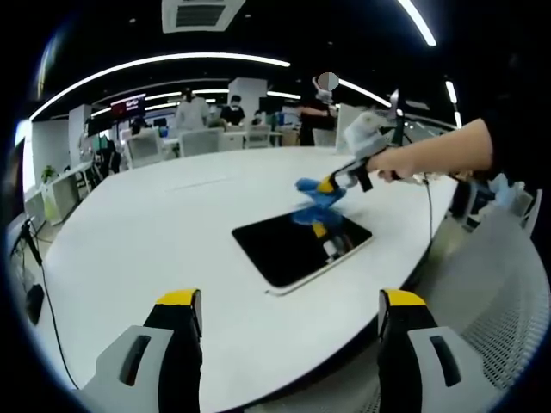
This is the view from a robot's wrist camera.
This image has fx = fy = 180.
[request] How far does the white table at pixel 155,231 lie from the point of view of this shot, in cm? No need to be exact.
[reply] Around 30 cm
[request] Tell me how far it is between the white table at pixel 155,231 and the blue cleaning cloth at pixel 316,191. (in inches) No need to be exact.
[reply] Around 14 in
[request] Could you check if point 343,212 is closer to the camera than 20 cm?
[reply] No
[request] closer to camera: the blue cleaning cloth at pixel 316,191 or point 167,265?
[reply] Point 167,265
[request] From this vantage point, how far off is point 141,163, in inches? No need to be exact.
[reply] Around 62 in
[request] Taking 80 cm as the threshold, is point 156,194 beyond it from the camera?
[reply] No
